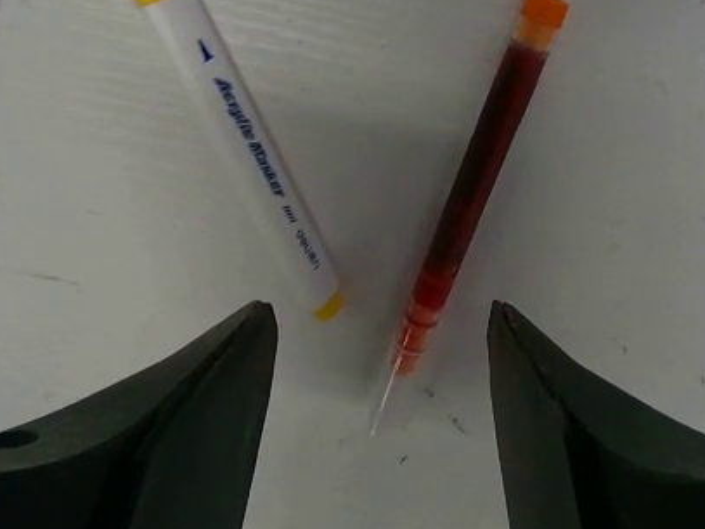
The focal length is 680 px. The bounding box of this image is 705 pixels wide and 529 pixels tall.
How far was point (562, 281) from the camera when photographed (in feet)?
0.61

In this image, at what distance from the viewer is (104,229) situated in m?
0.19

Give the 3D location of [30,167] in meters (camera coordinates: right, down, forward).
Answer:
(-0.084, -0.026, 0.184)

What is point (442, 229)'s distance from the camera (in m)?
0.17

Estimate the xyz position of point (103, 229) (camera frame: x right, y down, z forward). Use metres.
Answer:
(-0.069, -0.010, 0.193)

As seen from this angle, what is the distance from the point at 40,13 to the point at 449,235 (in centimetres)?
11.0

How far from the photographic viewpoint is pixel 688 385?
20.5 centimetres

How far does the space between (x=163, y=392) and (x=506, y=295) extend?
4.67 inches

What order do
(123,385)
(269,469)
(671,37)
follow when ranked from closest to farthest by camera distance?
(123,385), (671,37), (269,469)

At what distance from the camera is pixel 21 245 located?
0.654 feet

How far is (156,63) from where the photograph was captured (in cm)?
16.3

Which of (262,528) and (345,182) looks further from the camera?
(262,528)

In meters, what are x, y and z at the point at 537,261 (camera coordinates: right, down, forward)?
(0.051, -0.001, 0.184)

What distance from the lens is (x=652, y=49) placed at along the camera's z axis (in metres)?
0.15

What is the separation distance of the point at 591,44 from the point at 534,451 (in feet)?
0.32

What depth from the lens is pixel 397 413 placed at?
0.22 meters

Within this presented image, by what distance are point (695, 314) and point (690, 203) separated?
0.04 m

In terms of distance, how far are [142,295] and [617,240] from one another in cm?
13.7

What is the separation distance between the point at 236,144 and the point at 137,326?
0.252ft

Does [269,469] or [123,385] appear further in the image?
[269,469]

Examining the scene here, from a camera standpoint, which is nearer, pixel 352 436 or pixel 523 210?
pixel 523 210

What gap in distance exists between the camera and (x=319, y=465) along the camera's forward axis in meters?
0.24

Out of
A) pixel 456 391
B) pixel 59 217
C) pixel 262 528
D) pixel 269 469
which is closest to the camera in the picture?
pixel 59 217
